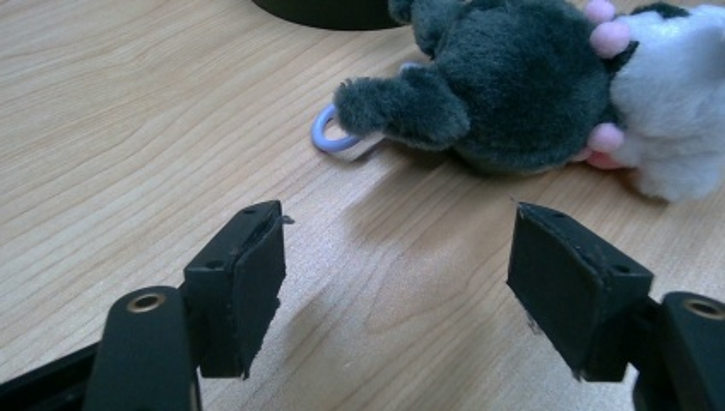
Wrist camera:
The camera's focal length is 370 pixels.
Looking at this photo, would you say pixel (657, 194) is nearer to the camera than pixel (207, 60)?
Yep
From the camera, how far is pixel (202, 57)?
0.184 meters
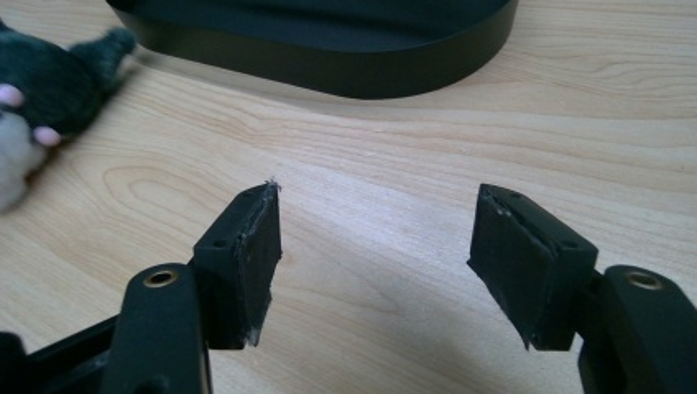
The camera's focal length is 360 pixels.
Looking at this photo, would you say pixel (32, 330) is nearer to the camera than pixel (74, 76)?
Yep
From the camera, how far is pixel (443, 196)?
0.154 meters
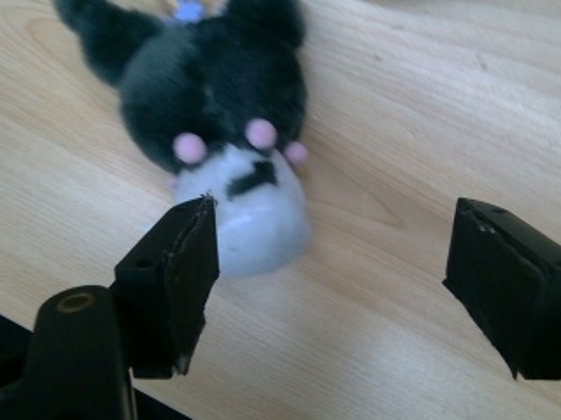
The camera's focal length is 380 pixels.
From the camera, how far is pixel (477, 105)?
0.166 meters
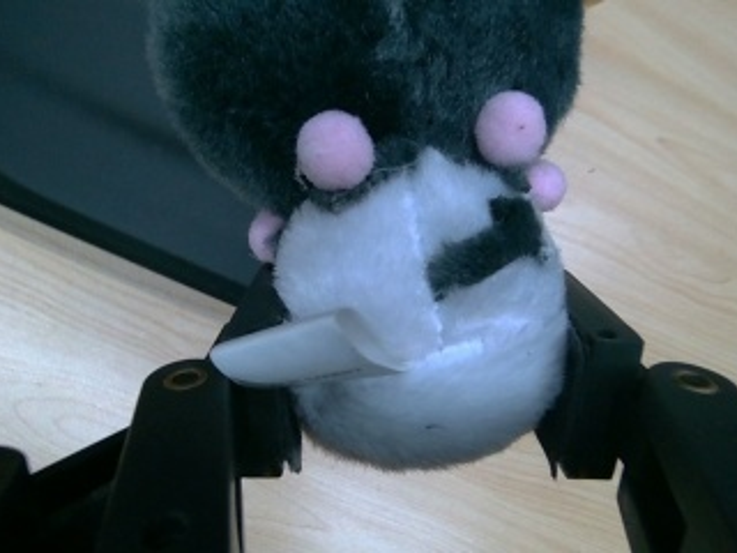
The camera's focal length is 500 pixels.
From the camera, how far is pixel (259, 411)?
0.077 meters
